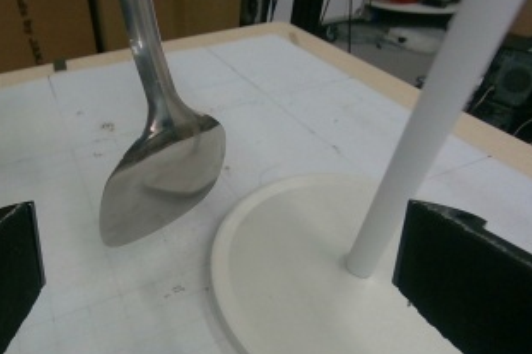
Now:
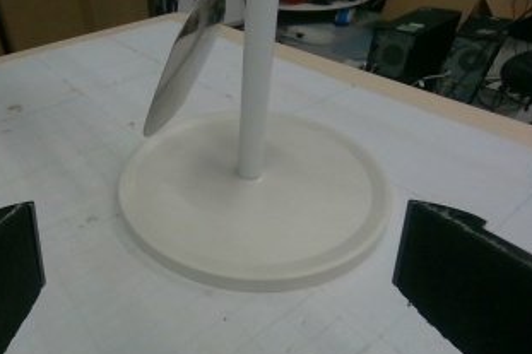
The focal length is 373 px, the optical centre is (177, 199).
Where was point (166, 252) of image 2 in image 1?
out of view
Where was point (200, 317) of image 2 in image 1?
out of view
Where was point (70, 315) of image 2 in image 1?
out of view
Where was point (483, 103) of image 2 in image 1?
out of view
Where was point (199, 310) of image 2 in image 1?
out of view
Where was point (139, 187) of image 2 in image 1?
[233, 261]
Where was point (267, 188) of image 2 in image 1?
[381, 295]
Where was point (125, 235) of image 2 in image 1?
[213, 318]
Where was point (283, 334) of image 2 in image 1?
out of view
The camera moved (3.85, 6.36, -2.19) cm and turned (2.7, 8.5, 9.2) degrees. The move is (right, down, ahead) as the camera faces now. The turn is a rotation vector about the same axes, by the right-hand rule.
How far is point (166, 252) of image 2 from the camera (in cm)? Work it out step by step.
Same point in image 1: out of view, so can't triangulate
Depth ≈ 23.9 cm
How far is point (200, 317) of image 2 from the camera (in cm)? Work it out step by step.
Same point in image 1: out of view, so can't triangulate
Depth ≈ 21.5 cm
